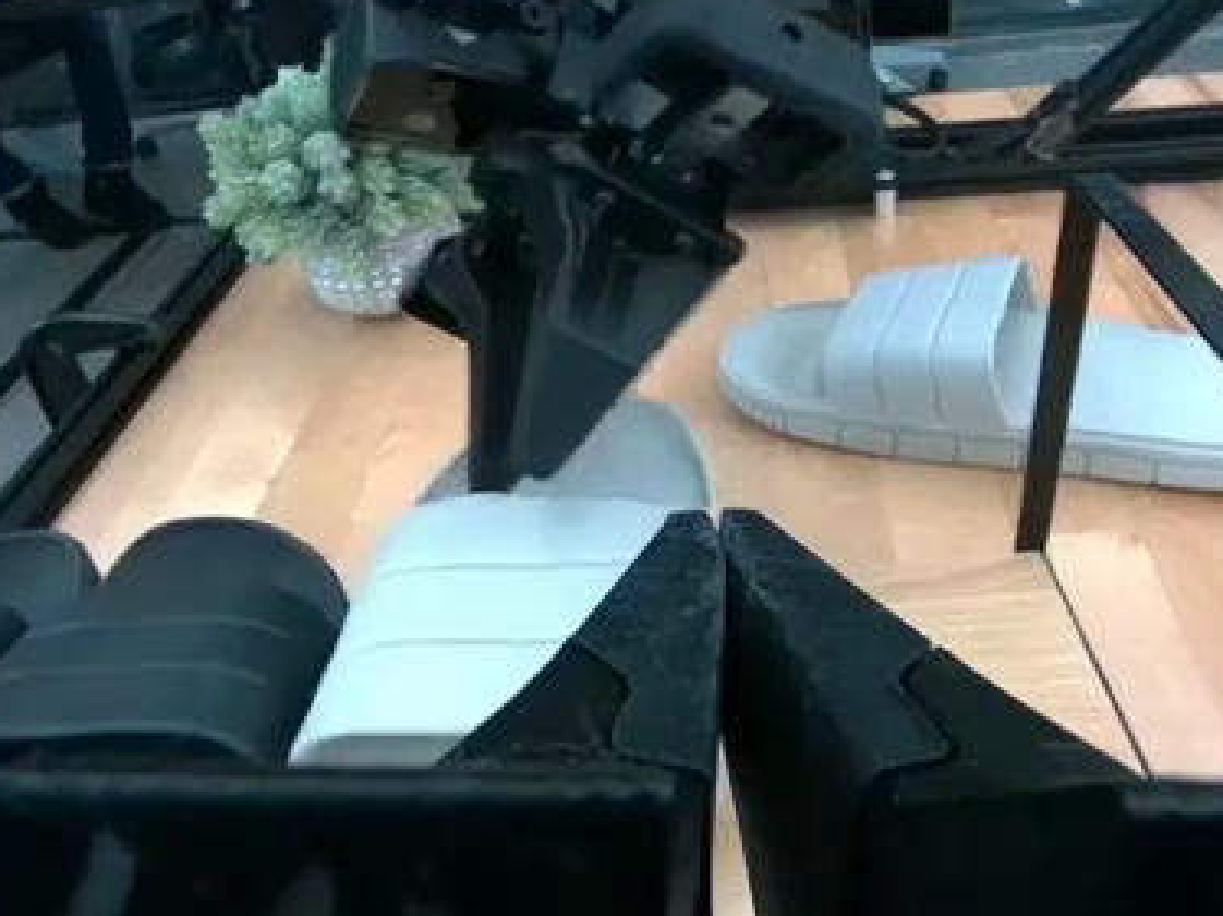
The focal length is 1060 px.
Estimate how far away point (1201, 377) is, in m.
0.46
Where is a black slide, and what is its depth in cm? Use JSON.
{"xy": [11, 662], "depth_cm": 28.5}
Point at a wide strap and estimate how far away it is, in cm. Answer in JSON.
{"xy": [913, 348], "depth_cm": 44.5}
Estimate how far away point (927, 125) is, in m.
0.70
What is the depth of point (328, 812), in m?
0.03
